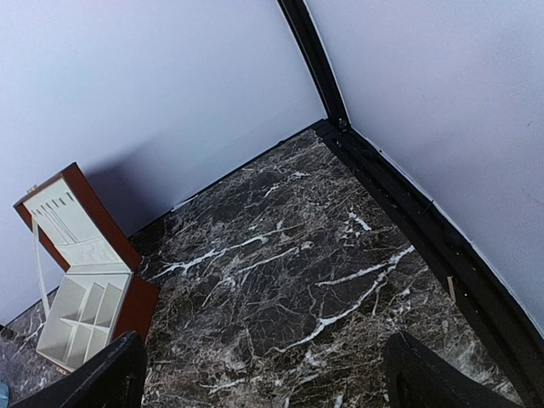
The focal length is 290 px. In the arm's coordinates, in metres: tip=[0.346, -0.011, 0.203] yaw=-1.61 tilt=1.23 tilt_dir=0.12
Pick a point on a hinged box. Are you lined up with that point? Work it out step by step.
Hinged box: at (103, 302)
Spot straight below the gripper: (354, 391)
Offset right in the image ≈ -0.367 m
Offset up in the image ≈ 0.135 m
Image right, in the arm's axes = (cos(yaw), sin(yaw)) = (cos(-1.61), sin(-1.61)) = (-0.039, -0.999)
Image up, in the arm's axes = (-sin(yaw), cos(yaw)) = (0.999, -0.039)
Move = offset right · image right + offset up · image up = -0.367 · (-0.039, -0.999) + 0.135 · (0.999, -0.039) = (0.149, 0.361) m
Goal = tip + move = (0.346, -0.011) + (0.149, 0.361) = (0.495, 0.350) m
Distance to move = √(0.149² + 0.361²) = 0.391 m
Lined up (within 0.02 m)? 0.391 ≥ 0.02, so no
